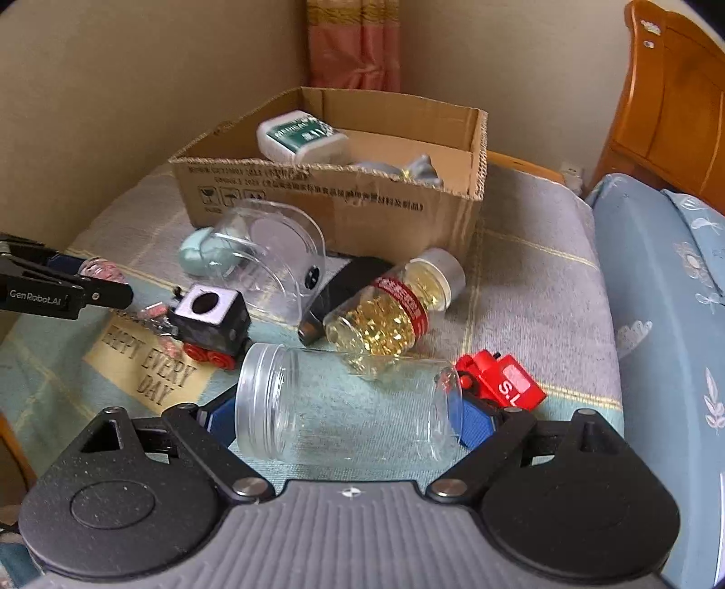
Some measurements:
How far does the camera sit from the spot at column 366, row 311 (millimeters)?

Around 196 mm

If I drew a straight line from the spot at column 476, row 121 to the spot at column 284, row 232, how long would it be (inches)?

Around 12.2 in

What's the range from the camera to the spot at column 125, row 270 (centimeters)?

Around 26.9 cm

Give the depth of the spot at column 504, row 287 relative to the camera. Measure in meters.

Around 0.254 m

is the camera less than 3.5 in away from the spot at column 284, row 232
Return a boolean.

False

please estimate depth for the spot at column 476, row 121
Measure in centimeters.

Around 35.2 cm

